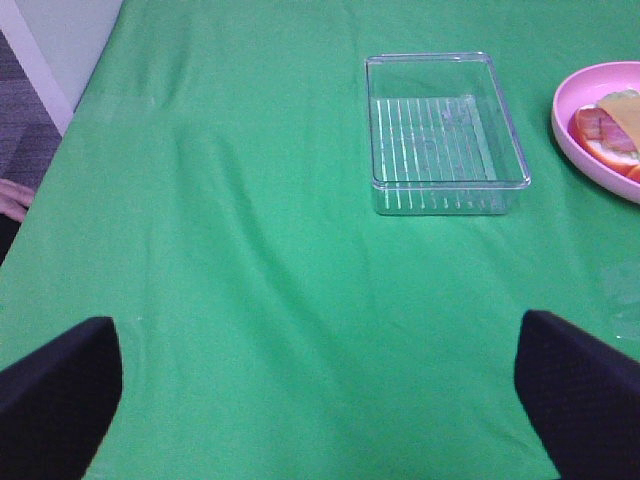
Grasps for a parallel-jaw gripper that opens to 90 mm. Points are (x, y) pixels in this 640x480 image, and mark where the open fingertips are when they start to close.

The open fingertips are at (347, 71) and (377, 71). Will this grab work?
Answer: No

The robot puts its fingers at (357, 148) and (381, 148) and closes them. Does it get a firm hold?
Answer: Yes

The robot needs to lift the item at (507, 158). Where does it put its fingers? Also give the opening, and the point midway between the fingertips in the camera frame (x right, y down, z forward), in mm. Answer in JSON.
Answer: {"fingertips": [[473, 130], [516, 121]], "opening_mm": 47, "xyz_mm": [180, -94, 506]}

